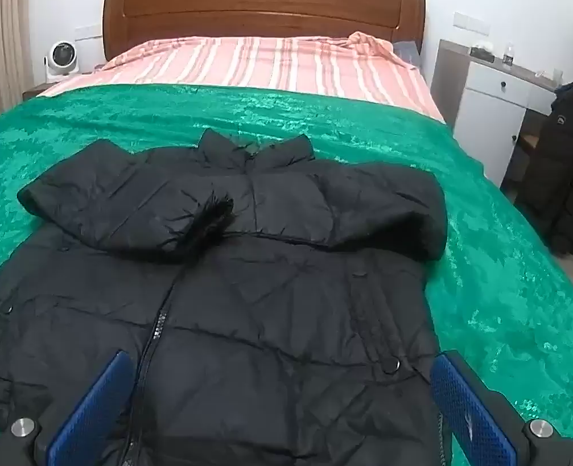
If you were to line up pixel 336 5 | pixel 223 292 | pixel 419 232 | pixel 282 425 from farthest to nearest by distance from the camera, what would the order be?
pixel 336 5 → pixel 419 232 → pixel 223 292 → pixel 282 425

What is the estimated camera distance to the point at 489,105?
1.619 meters

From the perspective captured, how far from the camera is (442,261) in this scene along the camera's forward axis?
1.509 feet

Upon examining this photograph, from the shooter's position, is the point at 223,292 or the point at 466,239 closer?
the point at 223,292

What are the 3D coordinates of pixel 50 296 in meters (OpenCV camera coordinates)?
(-0.244, 0.063, 0.303)

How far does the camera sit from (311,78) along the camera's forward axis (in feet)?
4.759

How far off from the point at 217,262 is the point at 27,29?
105.49 inches

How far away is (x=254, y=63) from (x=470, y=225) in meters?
1.320

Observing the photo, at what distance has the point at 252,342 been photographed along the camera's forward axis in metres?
0.286

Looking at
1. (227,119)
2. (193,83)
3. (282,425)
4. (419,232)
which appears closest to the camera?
(282,425)

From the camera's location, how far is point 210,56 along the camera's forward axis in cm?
152.0

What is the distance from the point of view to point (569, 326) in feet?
1.154

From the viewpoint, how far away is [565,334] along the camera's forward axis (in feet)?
1.125

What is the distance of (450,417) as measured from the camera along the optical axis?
8.9cm

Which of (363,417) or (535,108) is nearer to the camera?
(363,417)

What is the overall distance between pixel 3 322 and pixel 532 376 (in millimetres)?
572

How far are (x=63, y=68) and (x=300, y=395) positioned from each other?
2.607 metres

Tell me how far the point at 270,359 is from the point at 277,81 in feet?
4.439

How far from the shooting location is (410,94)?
1470 mm

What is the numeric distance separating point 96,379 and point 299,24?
6.719ft

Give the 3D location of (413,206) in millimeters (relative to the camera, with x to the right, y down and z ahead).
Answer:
(158, -34, 421)

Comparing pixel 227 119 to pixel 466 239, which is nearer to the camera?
pixel 466 239

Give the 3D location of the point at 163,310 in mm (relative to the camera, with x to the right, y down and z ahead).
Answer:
(-112, 70, 302)
